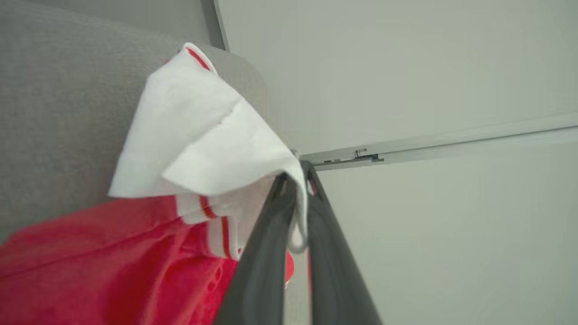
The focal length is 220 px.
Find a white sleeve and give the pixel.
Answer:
[198,136]

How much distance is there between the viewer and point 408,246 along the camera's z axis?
2.013 ft

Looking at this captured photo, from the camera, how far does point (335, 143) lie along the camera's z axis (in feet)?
1.99

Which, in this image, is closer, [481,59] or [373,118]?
[481,59]

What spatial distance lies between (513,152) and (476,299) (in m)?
0.42

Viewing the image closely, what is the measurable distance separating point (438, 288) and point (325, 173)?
455mm

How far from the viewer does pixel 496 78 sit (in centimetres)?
40.4

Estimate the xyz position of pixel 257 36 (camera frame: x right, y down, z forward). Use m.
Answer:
(-0.085, -0.327, 0.600)

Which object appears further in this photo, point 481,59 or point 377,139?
point 377,139

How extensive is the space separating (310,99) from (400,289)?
0.62 metres

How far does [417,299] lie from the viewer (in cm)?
64.4

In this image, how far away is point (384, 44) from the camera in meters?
0.48

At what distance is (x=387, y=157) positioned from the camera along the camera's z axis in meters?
0.57

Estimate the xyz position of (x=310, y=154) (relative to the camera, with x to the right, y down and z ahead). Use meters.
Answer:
(0.065, -0.005, 0.651)

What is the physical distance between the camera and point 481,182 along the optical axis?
1.633ft

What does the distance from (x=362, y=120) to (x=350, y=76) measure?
0.364 feet

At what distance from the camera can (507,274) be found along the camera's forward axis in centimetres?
52.8
